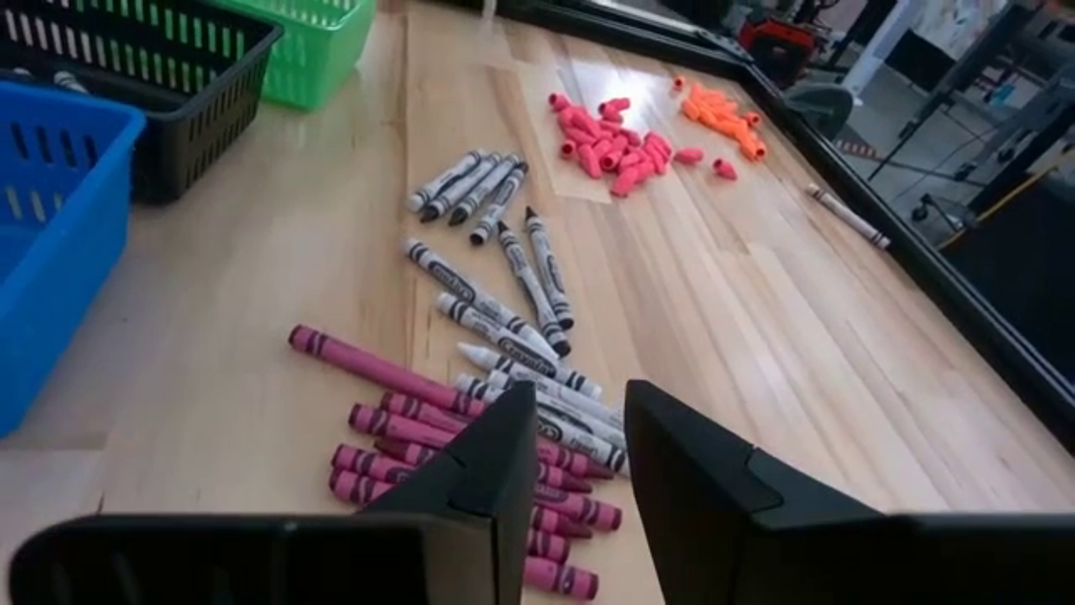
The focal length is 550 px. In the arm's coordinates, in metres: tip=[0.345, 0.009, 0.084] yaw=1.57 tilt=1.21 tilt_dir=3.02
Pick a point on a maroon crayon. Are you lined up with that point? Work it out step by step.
Maroon crayon: at (580, 506)
Where the gripper would land if it went straight down: (477, 580)
Error right in the picture ≈ 0.034 m
Error up in the picture ≈ 0.026 m
Picture right, in the arm's axes = (cos(yaw), sin(yaw)) = (cos(1.57), sin(1.57)) = (0.001, 1.000)
Picture up, in the arm's axes = (-sin(yaw), cos(yaw)) = (-1.000, 0.001)
Move = error right × picture right + error up × picture up = 0.034 × (0.001, 1.000) + 0.026 × (-1.000, 0.001) = (-0.026, 0.034) m
New position = tip + move = (0.345, 0.009) + (-0.026, 0.034) = (0.319, 0.043) m
Length of the move = √((-0.026)² + 0.034²) = 0.043 m
Lined up (within 0.02 m)? 0.043 ≥ 0.02, so no
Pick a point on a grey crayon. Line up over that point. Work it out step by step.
Grey crayon: at (509, 187)
Where the gripper would land if it went straight down: (477, 580)
Error right in the picture ≈ -0.001 m
Error up in the picture ≈ 0.217 m
Picture right, in the arm's axes = (cos(yaw), sin(yaw)) = (cos(1.57), sin(1.57)) = (0.001, 1.000)
Picture up, in the arm's axes = (-sin(yaw), cos(yaw)) = (-1.000, 0.001)
Move = error right × picture right + error up × picture up = -0.001 × (0.001, 1.000) + 0.217 × (-1.000, 0.001) = (-0.217, -0.001) m
New position = tip + move = (0.345, 0.009) + (-0.217, -0.001) = (0.128, 0.008) m
Length of the move = √((-0.217)² + (-0.001)²) = 0.217 m
Already lined up (within 0.02 m)? 0.217 ≥ 0.02, so no
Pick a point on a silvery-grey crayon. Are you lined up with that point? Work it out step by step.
Silvery-grey crayon: at (534, 226)
Where the gripper would land if it went straight down: (477, 580)
Error right in the picture ≈ 0.015 m
Error up in the picture ≈ 0.185 m
Picture right, in the arm's axes = (cos(yaw), sin(yaw)) = (cos(1.57), sin(1.57)) = (0.001, 1.000)
Picture up, in the arm's axes = (-sin(yaw), cos(yaw)) = (-1.000, 0.001)
Move = error right × picture right + error up × picture up = 0.015 × (0.001, 1.000) + 0.185 × (-1.000, 0.001) = (-0.185, 0.015) m
New position = tip + move = (0.345, 0.009) + (-0.185, 0.015) = (0.160, 0.024) m
Length of the move = √((-0.185)² + 0.015²) = 0.186 m
Lined up (within 0.02 m)? 0.186 ≥ 0.02, so no
